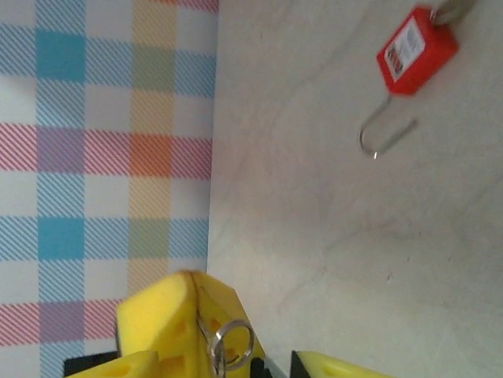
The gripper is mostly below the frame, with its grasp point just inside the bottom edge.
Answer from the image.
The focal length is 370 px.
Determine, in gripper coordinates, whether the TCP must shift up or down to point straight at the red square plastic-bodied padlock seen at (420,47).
Up.
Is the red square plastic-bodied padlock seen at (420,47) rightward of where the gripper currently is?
Yes.
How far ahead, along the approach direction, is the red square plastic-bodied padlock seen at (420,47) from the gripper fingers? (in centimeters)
20.6 cm.
